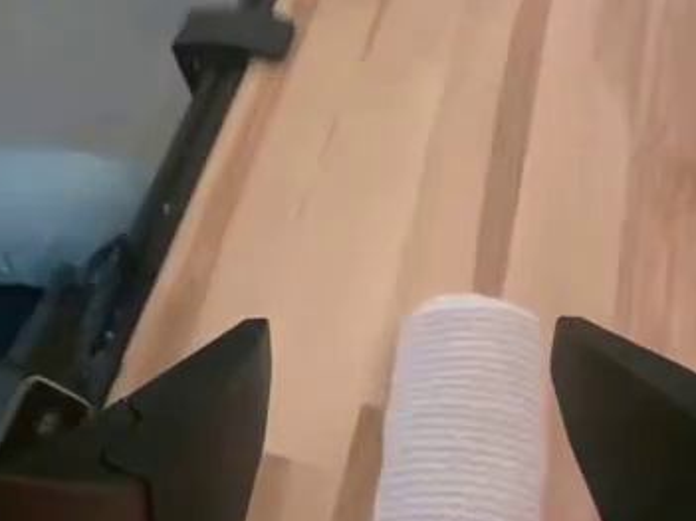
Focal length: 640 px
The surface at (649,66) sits 30.6 cm from the camera.
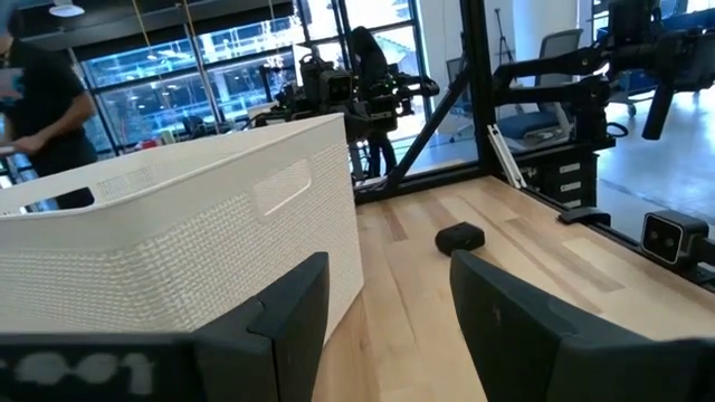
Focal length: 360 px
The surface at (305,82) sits 62.9 cm from the camera.
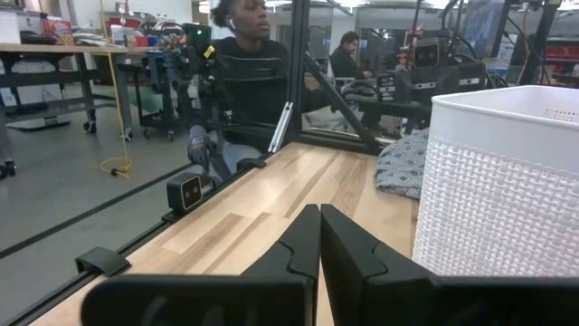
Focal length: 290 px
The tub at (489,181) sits 19.3 cm from the camera.
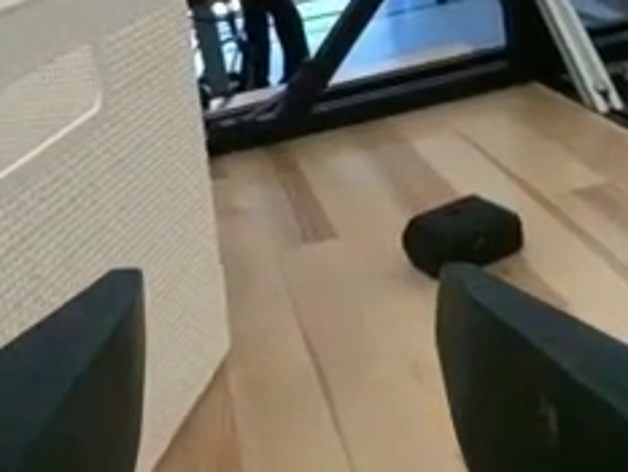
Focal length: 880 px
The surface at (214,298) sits 44.8 cm from the camera.
